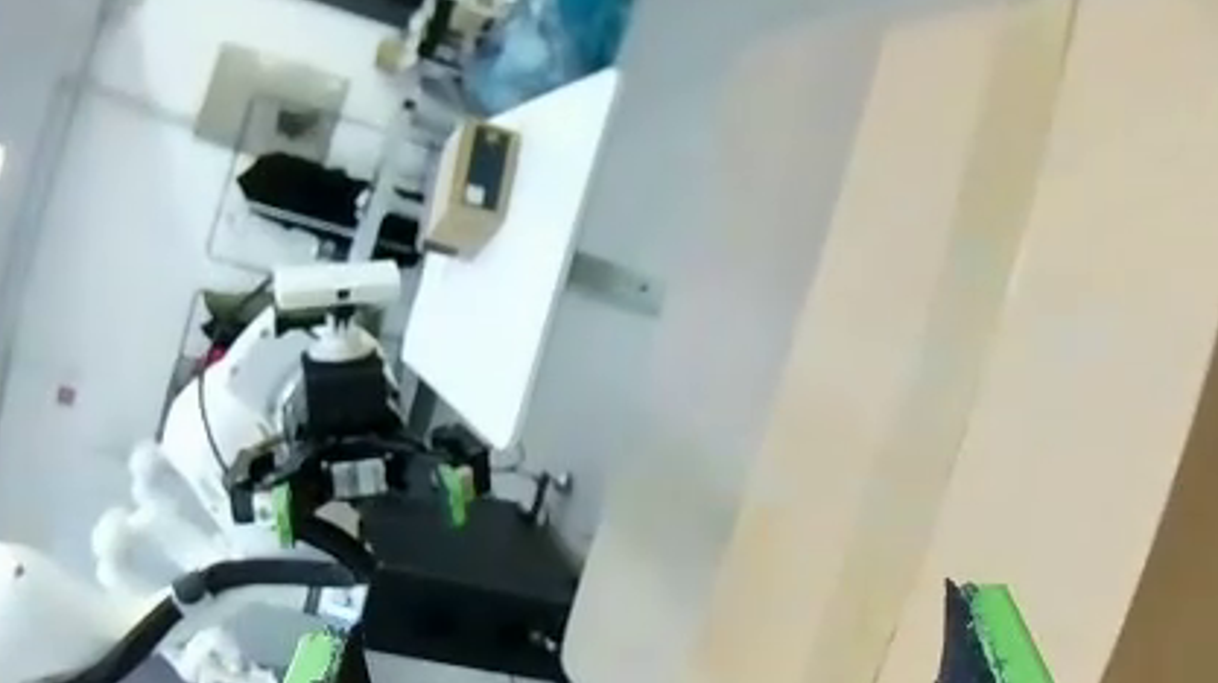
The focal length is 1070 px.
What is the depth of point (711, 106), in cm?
334.3
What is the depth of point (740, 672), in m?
0.48
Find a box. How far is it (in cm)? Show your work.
Pixel: (471, 194)
Endpoints: (454, 256), (488, 123)
Span in pixels = √((488 − 454)² + (256 − 123)²) = 137 px
Real span ≈ 27.8 cm
Depth = focal length × real span ÷ span in pixels = 1070 × 27.8 ÷ 137 = 217.1 cm
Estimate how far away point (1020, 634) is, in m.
0.12
